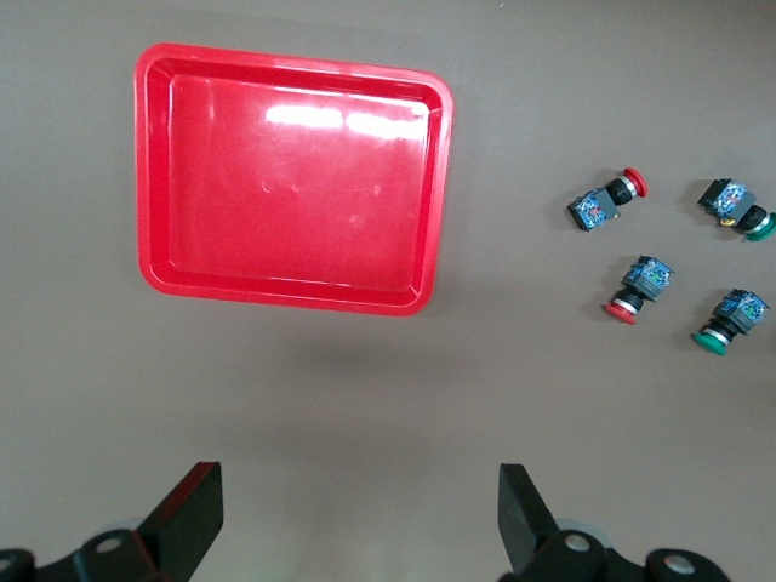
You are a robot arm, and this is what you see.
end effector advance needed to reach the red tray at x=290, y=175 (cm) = 38.1
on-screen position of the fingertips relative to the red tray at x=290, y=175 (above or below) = below
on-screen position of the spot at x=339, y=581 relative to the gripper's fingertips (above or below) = below
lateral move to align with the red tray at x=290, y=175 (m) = left 0.105
